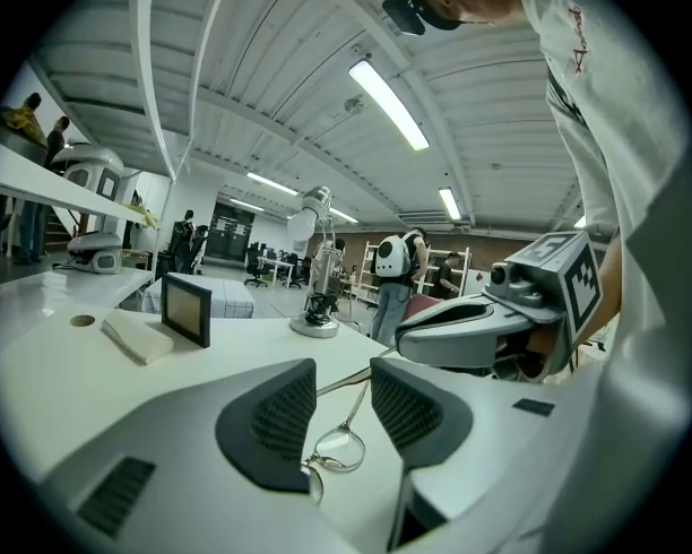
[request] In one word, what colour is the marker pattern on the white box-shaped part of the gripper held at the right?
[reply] black
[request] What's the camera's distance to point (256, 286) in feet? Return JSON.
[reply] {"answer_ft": 13.2}
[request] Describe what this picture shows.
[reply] A gripper reaches toward a pair of glasses on a white table that also holds a desk lamp and a dark-framed object, with a person holding another gripper at the right and more people in the large room behind.
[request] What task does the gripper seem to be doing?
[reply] picking up eyeglasses
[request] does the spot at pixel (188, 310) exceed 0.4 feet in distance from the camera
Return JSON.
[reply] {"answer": true}
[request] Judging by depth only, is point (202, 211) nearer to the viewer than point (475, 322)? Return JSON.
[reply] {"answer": false}
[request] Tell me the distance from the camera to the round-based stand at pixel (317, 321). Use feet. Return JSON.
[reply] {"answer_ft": 1.6}
